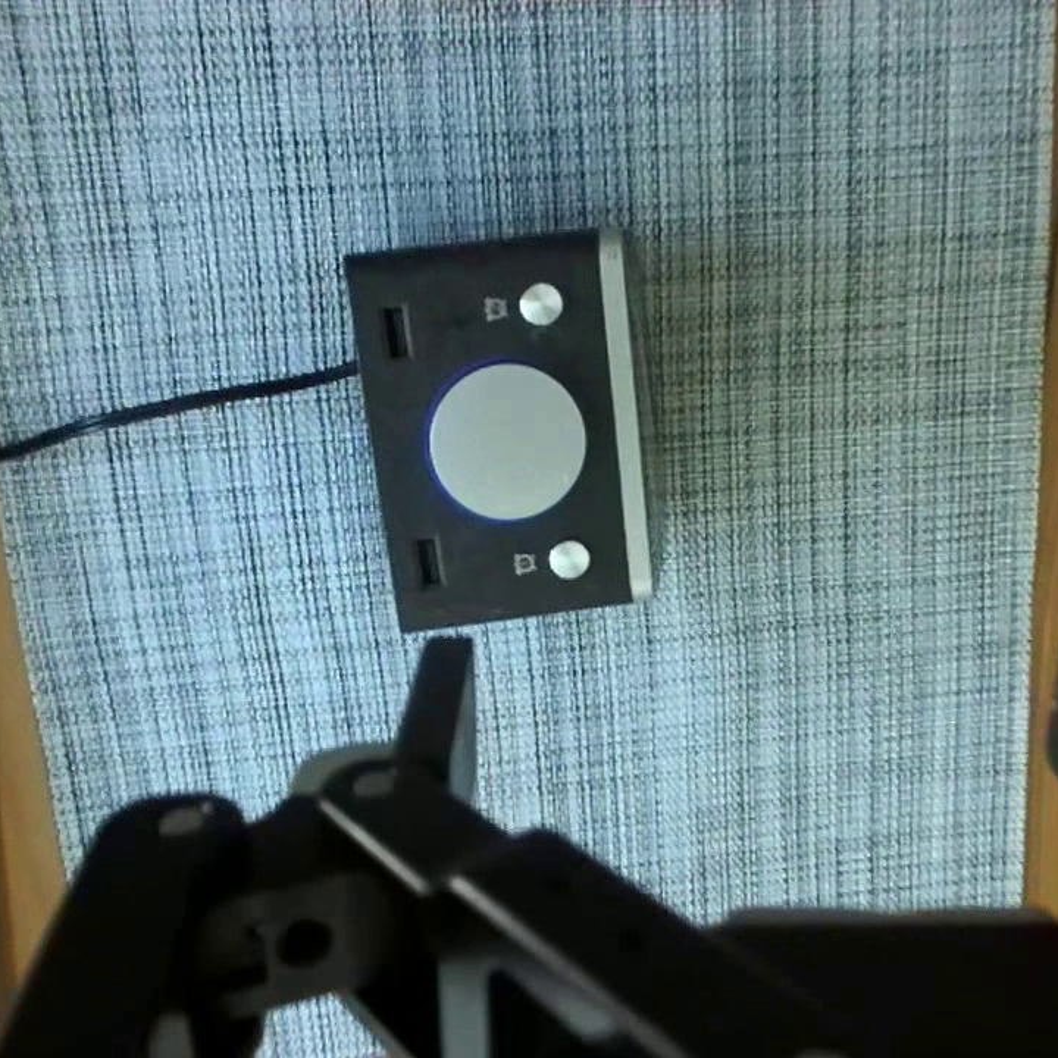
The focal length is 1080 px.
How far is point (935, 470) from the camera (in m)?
0.347
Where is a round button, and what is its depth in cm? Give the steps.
Position in the image: (503, 420)
Endpoints: (428, 442), (585, 442)
Apparent size = 585 - 428 = 157 px
True size: about 3.8 cm
Depth = focal length * true size / apparent size = 1080 * 3.8 / 157 = 26.1 cm
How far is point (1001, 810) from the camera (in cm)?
37.6
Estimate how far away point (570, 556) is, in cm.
27.3
